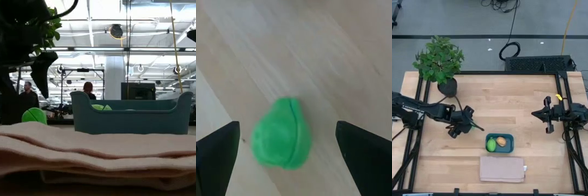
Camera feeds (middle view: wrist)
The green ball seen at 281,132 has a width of 4.7 centimetres.
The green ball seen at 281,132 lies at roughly 13.0 centimetres from the camera.
